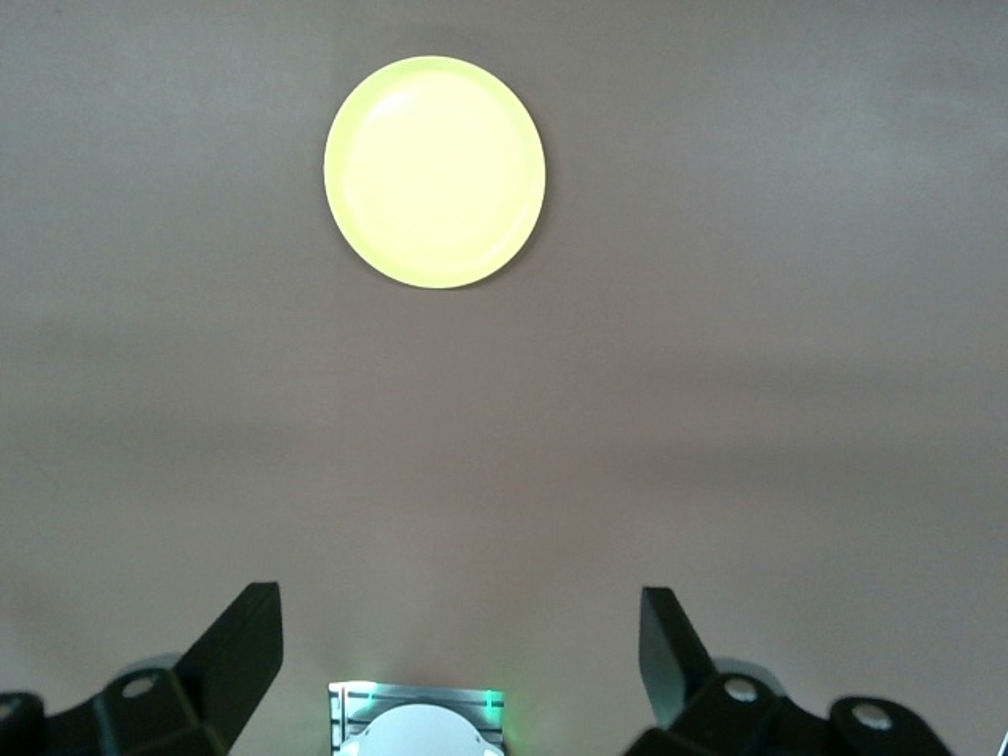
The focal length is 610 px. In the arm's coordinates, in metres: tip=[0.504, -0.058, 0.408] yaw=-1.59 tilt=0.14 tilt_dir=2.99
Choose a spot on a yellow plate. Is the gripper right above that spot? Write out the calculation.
Yellow plate: pixel (435, 164)
Spot straight below the gripper: (500, 330)
Offset right in the picture: about -0.054 m
Offset up in the picture: about 0.146 m
Picture right, in the arm's axes = (cos(yaw), sin(yaw)) = (cos(-1.59), sin(-1.59)) = (-0.019, -1.000)
Picture up, in the arm's axes = (-sin(yaw), cos(yaw)) = (1.000, -0.019)
Move = offset right * picture right + offset up * picture up = -0.054 * (-0.019, -1.000) + 0.146 * (1.000, -0.019) = (0.147, 0.051) m
New position = tip + move = (0.504, -0.058) + (0.147, 0.051) = (0.651, -0.007) m
Length of the move = sqrt(0.147^2 + 0.051^2) = 0.156 m
Lined up (within 0.02 m)? 0.156 >= 0.02, so no
